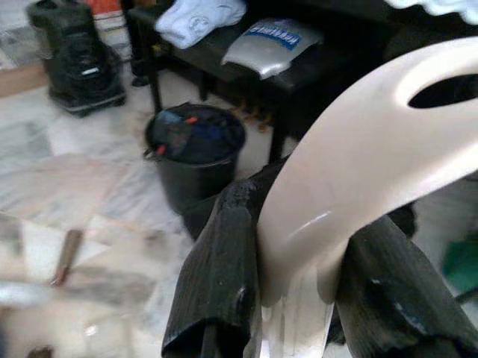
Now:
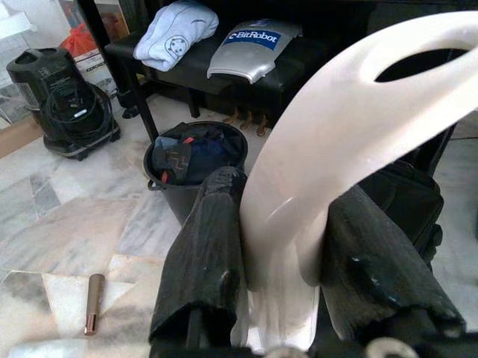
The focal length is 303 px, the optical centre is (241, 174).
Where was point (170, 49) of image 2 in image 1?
[192, 28]
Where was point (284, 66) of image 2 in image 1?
[298, 69]
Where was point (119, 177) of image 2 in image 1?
[115, 142]
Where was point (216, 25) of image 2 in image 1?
[242, 15]
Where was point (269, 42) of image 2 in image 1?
[288, 43]
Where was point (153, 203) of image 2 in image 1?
[144, 174]
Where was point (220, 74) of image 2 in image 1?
[235, 63]
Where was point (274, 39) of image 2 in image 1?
[294, 40]
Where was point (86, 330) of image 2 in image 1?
[54, 280]
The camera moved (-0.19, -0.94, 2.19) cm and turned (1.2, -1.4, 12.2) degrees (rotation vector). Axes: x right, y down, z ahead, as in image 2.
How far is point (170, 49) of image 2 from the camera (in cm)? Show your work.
Same point in image 1: (192, 28)
Lens distortion: small
Corrected for the turn = (192, 28) rotated by (-1.2, 1.4, -12.2) degrees = (171, 49)
Shift in x = 171 − 170 = 1 px, too small to triangulate
Depth by eye ≈ 79.3 cm
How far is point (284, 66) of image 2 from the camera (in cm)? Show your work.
Same point in image 1: (298, 69)
Lens distortion: small
Corrected for the turn = (298, 69) rotated by (-1.2, 1.4, -12.2) degrees = (282, 65)
Shift in x = 282 − 284 = -2 px, too small to triangulate
Depth by eye ≈ 69.6 cm
